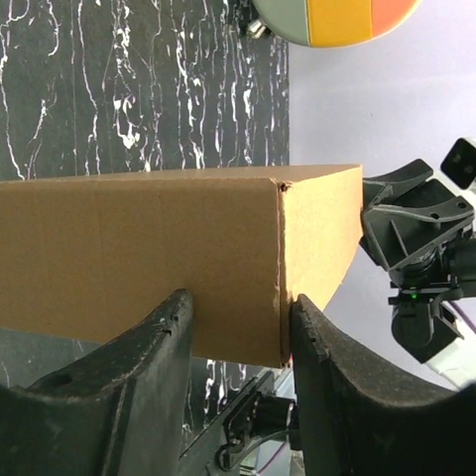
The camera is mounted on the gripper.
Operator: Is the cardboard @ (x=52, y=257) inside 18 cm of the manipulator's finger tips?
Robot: Yes.
